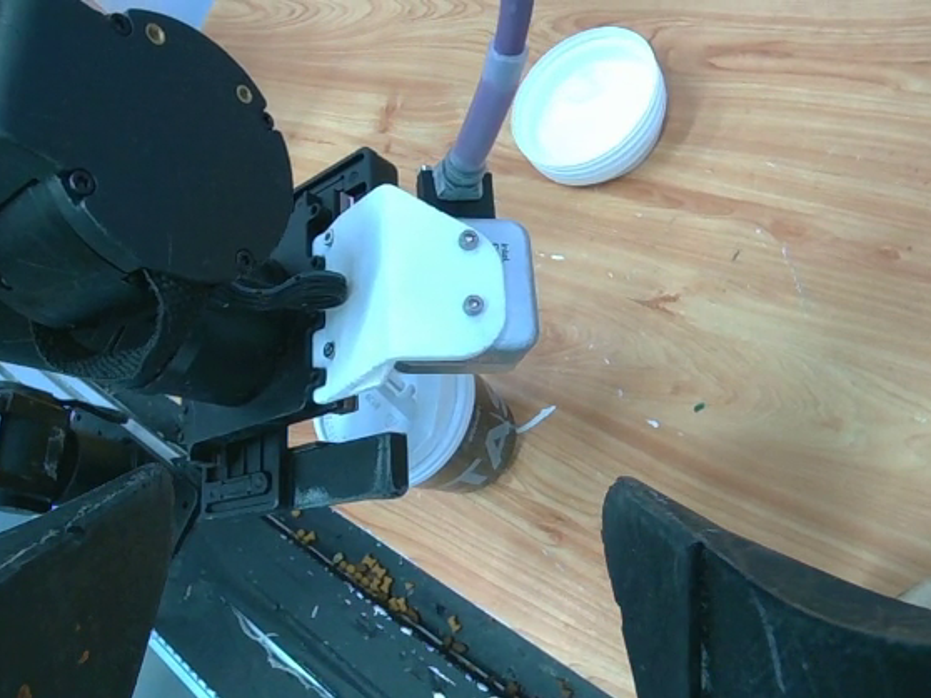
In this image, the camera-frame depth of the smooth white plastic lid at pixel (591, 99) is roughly 0.442 meters.
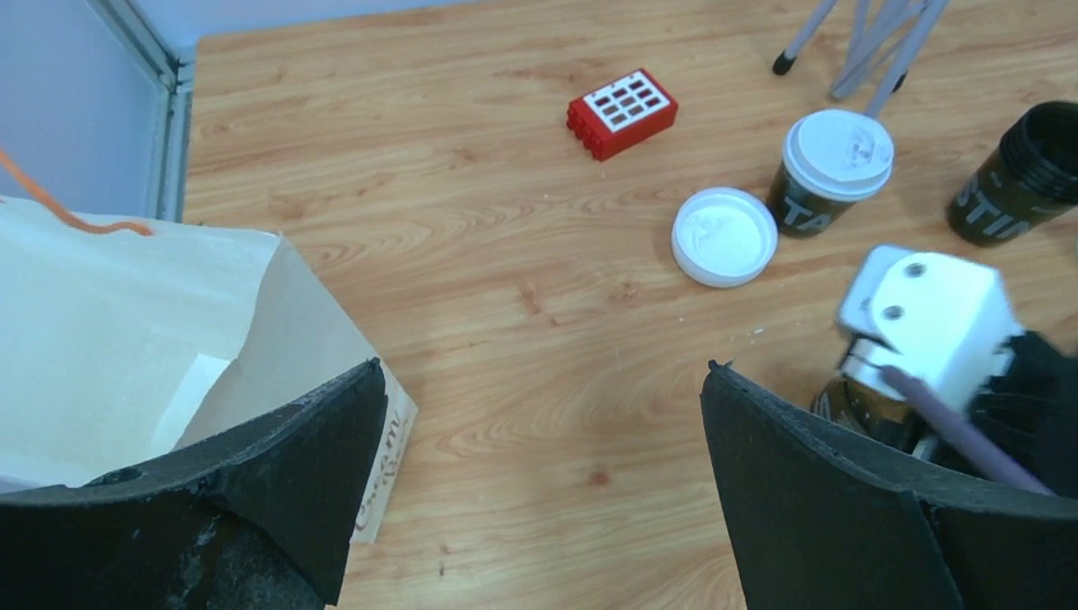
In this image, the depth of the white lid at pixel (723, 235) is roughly 0.508 meters.
